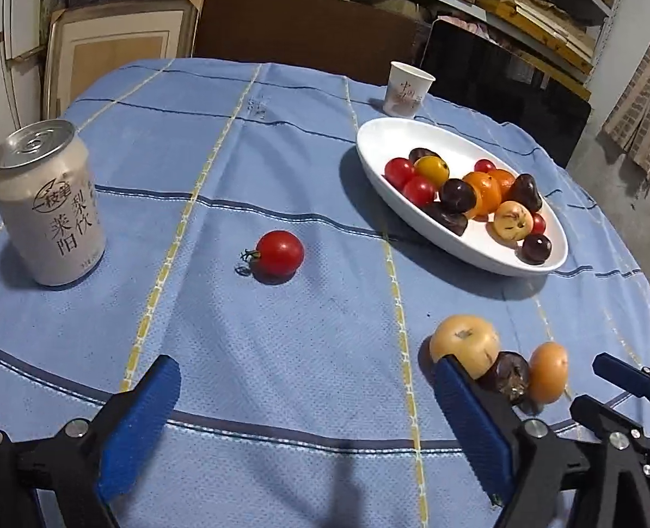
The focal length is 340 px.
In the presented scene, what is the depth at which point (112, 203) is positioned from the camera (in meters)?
0.222

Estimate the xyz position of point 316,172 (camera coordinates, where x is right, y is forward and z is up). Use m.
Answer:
(-0.008, 0.310, 0.086)

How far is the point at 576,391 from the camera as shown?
0.208 meters

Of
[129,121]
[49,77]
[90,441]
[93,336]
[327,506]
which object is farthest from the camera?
[49,77]

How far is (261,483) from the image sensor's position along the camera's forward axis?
129mm

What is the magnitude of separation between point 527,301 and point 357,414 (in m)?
0.201

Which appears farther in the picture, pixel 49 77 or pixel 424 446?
pixel 49 77

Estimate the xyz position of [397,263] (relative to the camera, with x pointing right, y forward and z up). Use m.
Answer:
(0.056, 0.252, 0.001)

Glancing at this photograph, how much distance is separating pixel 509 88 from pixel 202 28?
125.9 centimetres

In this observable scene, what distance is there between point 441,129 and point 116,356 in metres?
0.432

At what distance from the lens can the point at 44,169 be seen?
0.119 meters

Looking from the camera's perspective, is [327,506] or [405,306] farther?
[405,306]

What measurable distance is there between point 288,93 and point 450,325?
1.350ft

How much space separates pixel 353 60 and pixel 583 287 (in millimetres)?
1169

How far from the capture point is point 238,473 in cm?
13.0

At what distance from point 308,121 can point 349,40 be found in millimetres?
961

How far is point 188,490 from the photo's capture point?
0.383ft

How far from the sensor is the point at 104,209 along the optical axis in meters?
0.215

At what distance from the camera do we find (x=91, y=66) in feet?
2.870

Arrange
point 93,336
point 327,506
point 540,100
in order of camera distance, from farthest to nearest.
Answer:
point 540,100
point 93,336
point 327,506

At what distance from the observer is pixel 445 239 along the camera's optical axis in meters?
0.242

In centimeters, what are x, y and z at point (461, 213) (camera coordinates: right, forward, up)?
(11.4, 26.2, 4.3)

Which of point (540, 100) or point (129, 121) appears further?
point (540, 100)
